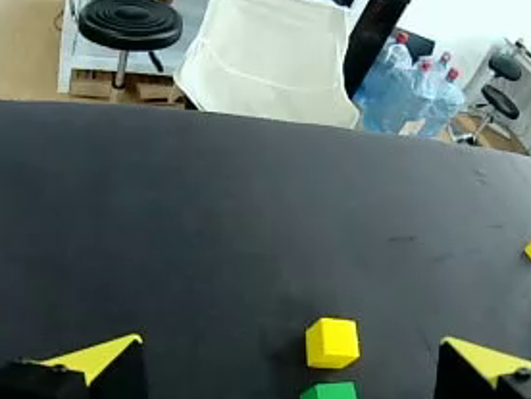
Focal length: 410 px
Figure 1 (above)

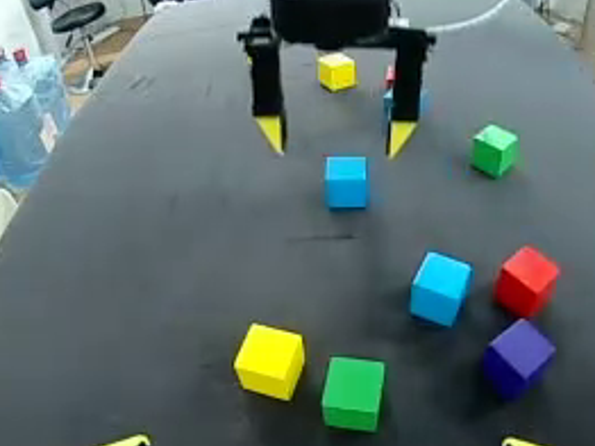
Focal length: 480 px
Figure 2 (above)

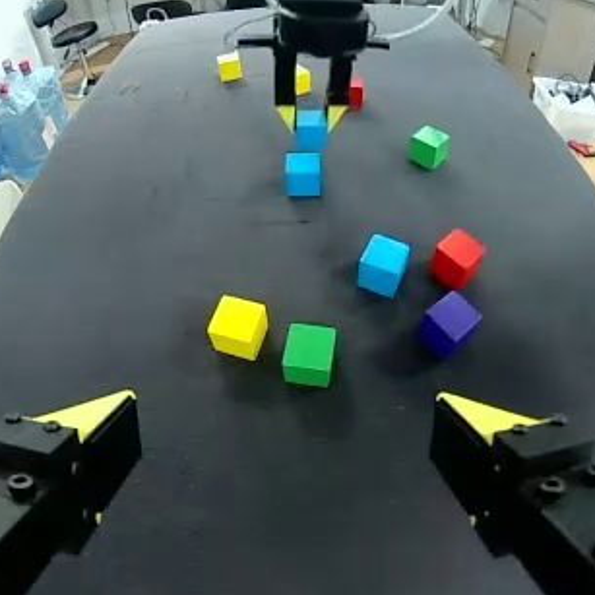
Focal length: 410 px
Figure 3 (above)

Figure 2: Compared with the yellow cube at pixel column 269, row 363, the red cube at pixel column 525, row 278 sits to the right in the photo.
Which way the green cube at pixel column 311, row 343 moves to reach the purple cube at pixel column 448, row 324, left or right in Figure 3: right.
